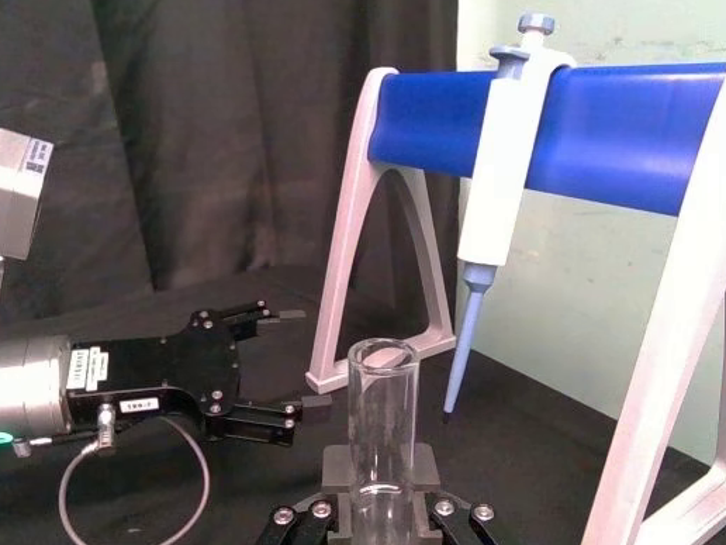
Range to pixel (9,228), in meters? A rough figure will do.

Looks like 0.22 m.

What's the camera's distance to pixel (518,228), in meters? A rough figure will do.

Estimated at 0.86 m.

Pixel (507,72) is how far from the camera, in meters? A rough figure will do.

About 0.31 m from the camera.

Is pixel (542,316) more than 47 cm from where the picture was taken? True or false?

True.

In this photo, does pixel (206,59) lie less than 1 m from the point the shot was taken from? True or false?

True.

